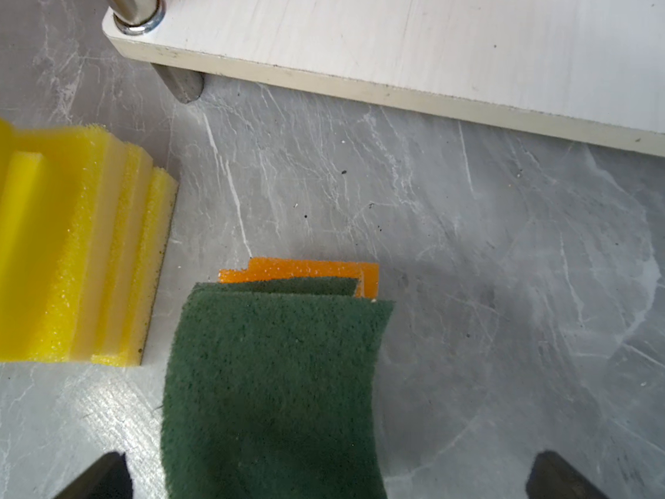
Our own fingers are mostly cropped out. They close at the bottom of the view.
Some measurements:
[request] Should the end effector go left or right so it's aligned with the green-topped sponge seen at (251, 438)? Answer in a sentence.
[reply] Measured against the claw, the green-topped sponge seen at (251, 438) lies left.
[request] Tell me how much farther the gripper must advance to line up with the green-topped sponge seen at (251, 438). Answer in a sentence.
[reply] Depth-wise, along the approach, the green-topped sponge seen at (251, 438) lies in front of the fingers by 1.9 centimetres.
